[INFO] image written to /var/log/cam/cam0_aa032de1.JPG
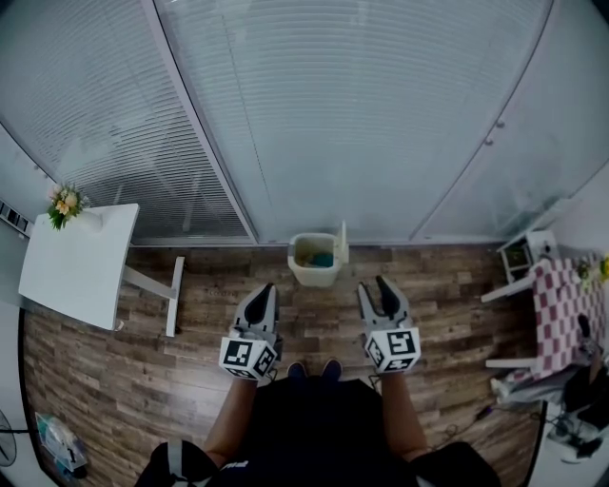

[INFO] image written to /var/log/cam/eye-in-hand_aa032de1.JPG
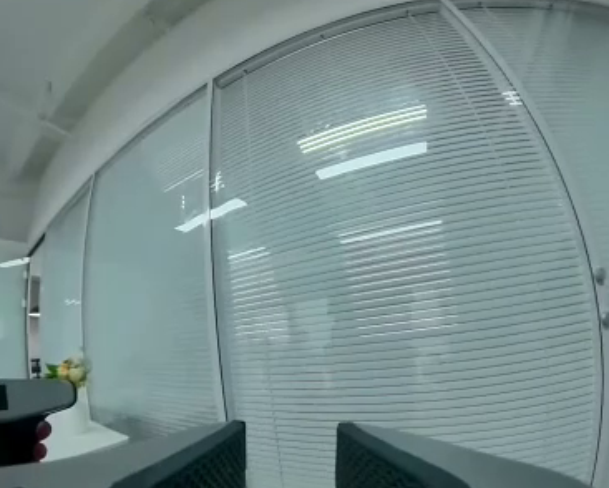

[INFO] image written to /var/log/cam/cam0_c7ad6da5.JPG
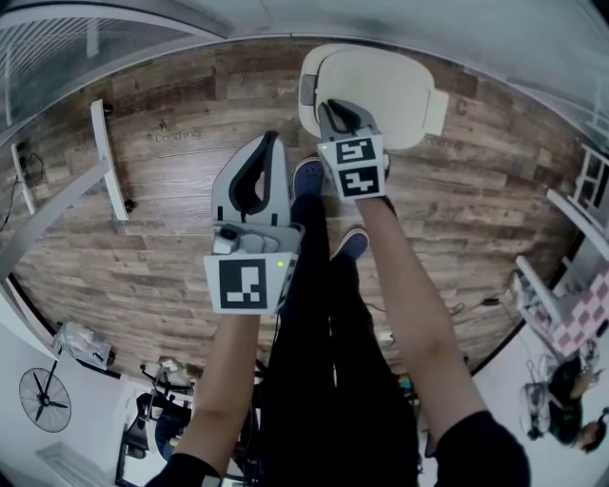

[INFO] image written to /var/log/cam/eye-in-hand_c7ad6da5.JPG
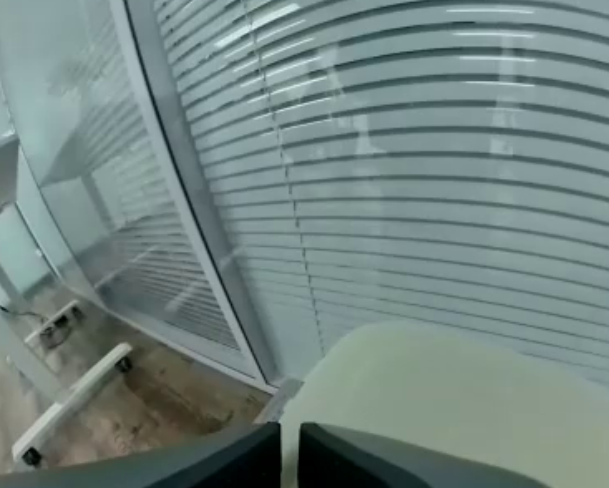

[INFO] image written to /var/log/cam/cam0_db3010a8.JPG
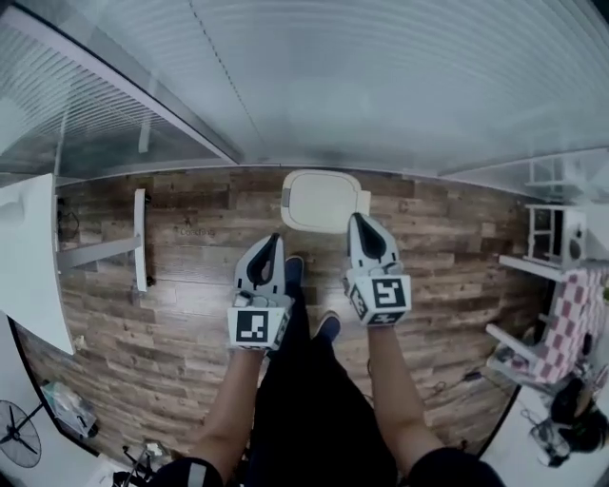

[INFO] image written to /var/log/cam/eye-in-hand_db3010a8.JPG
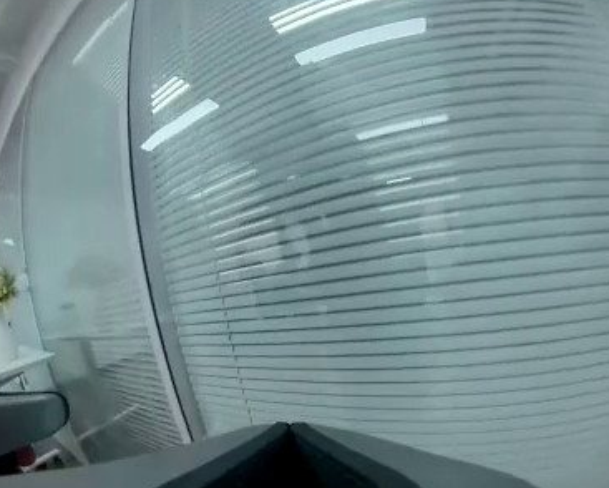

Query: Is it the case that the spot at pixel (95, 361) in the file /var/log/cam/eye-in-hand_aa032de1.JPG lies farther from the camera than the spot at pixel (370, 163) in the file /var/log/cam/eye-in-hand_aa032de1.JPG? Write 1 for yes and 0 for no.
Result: 1
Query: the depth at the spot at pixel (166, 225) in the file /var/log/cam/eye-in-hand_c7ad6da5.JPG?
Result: Roughly 44.2 centimetres.
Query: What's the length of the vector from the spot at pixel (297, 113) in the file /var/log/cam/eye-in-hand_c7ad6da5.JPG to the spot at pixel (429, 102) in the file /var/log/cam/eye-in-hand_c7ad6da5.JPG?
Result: ~12.3 centimetres
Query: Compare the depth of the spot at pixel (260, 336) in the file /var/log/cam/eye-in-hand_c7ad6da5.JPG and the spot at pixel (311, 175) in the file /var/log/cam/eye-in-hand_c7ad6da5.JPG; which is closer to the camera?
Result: The spot at pixel (311, 175) in the file /var/log/cam/eye-in-hand_c7ad6da5.JPG sits closer.
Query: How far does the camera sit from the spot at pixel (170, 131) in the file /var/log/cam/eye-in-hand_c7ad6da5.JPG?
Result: 31.0 centimetres, roughly.
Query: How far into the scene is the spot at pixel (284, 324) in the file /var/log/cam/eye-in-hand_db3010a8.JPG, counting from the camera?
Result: The camera is 35.7 centimetres from the spot at pixel (284, 324) in the file /var/log/cam/eye-in-hand_db3010a8.JPG.
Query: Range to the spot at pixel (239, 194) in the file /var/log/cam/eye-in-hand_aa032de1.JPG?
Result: I'd say 76.4 centimetres.
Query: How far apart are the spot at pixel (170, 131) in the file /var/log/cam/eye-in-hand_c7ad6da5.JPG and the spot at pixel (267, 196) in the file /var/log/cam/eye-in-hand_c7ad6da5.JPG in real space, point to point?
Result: 16.3 centimetres
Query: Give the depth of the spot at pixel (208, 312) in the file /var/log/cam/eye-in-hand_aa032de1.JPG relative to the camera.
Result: The depth is 69.8 centimetres.
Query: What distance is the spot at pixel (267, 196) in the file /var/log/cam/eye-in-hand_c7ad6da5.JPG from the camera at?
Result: 31.7 centimetres from the camera.
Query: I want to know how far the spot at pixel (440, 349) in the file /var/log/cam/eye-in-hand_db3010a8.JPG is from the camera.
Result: 27.9 centimetres.
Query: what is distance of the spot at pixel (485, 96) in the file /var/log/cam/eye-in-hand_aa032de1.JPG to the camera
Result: Approximately 55.6 centimetres.
